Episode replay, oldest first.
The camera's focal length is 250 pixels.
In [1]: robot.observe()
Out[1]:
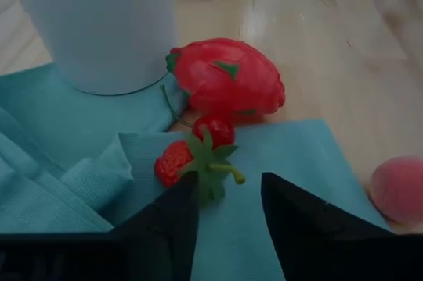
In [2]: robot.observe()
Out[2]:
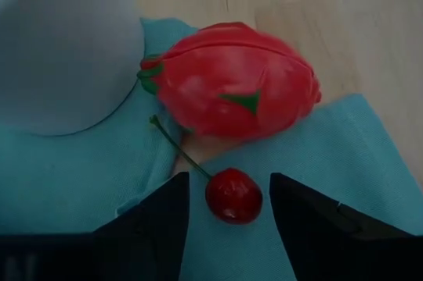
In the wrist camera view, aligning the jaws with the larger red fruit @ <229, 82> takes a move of 3 mm to the left and 45 mm up.
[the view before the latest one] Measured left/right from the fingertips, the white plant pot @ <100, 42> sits 75 mm to the left.
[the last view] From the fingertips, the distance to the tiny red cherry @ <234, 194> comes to 8 mm.
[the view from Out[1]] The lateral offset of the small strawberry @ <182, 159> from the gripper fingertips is 23 mm to the left.
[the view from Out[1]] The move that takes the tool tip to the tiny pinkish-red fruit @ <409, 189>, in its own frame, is 85 mm to the right, 6 mm down and 8 mm forward.
